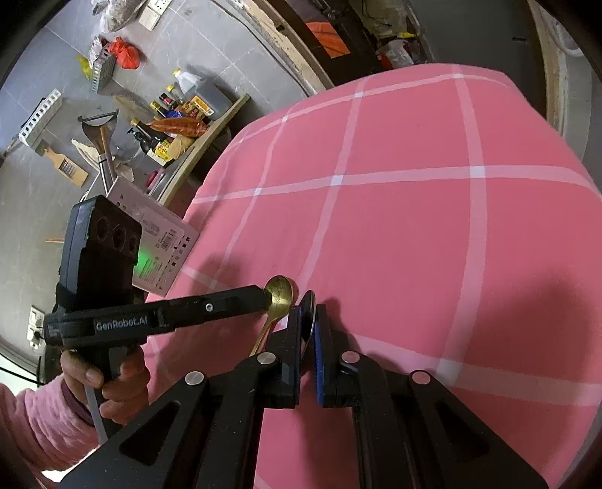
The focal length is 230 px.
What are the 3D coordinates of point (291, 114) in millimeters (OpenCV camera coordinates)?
(-14, -170, 246)

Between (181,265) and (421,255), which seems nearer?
(421,255)

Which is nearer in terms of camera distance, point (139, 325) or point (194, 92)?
point (139, 325)

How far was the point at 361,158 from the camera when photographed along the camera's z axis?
156 millimetres

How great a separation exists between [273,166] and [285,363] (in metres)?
0.200

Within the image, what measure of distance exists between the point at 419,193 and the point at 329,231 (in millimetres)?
61

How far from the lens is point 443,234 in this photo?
0.097 meters

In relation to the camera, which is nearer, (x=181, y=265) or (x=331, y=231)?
(x=331, y=231)

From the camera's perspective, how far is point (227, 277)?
0.198 metres

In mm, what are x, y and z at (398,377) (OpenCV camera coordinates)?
(35, 45, 71)

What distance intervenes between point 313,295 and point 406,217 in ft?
0.216

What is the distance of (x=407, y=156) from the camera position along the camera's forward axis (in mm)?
130

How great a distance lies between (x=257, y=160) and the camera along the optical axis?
0.256 meters

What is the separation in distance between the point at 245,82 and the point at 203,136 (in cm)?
22.4

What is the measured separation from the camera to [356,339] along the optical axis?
0.100 m

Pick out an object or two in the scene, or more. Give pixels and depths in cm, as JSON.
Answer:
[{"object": "silver spoon", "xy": [309, 320], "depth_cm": 11.3}, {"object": "white box", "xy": [158, 241], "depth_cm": 24.4}, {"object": "gold spoon", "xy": [280, 293], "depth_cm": 14.7}]

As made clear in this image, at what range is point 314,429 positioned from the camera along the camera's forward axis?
0.088 metres

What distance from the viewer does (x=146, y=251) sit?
9.32 inches
